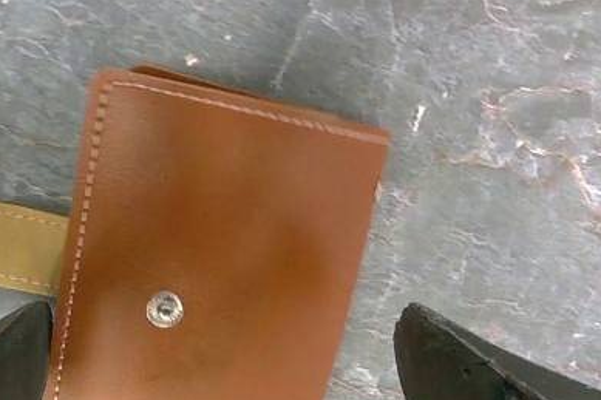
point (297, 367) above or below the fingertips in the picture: below
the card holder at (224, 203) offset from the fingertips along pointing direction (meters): 0.017
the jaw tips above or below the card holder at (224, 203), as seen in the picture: below
